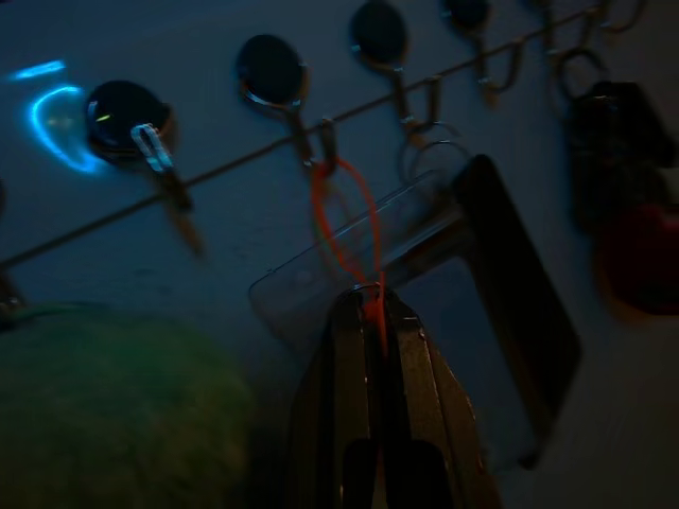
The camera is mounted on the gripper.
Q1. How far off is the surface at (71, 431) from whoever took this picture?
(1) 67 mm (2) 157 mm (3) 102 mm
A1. (1) 67 mm

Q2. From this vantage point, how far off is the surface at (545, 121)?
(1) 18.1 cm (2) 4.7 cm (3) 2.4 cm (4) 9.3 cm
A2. (1) 18.1 cm

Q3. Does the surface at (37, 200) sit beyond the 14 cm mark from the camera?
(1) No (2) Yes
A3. (1) No

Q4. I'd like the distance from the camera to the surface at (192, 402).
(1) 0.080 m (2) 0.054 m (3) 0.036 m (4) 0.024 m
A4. (1) 0.080 m

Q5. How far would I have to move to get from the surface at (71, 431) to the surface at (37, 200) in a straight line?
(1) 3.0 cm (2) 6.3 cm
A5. (2) 6.3 cm

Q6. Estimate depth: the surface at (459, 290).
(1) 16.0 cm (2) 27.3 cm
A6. (1) 16.0 cm

